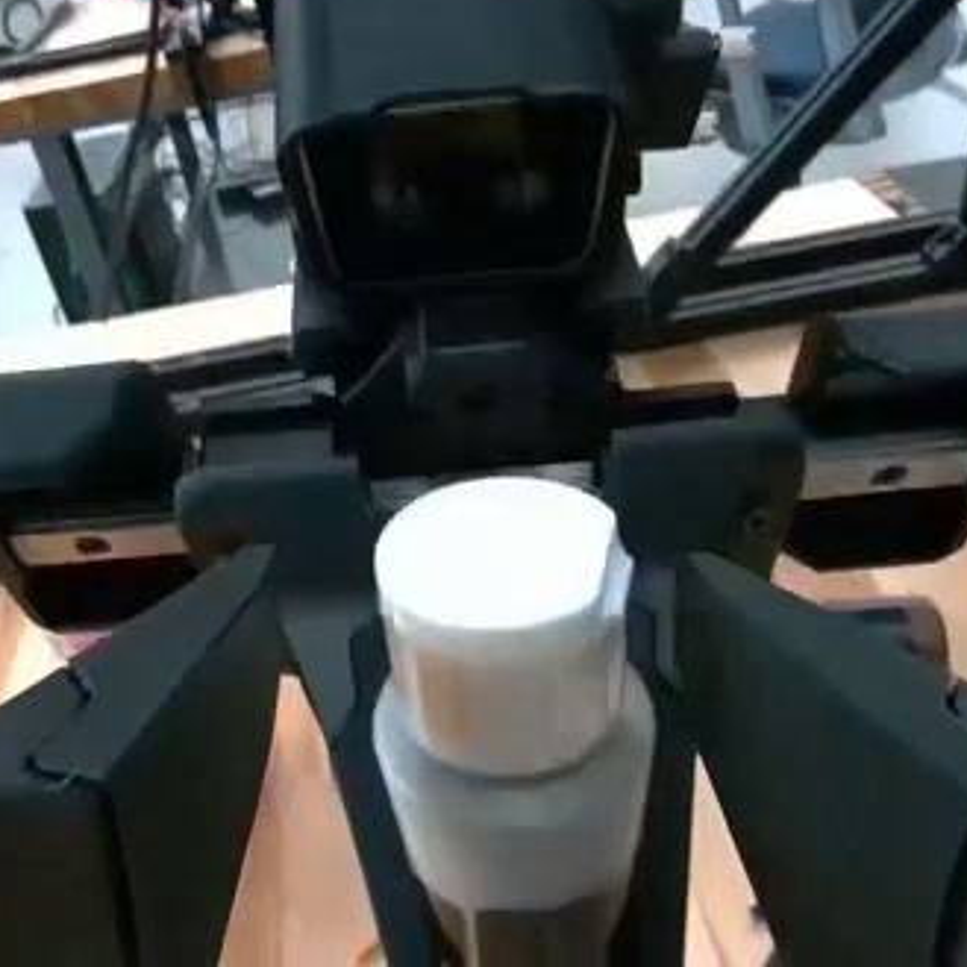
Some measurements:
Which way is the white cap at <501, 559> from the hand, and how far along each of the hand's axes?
About 0.0cm to the right, 1.0cm up and 0.6cm back.
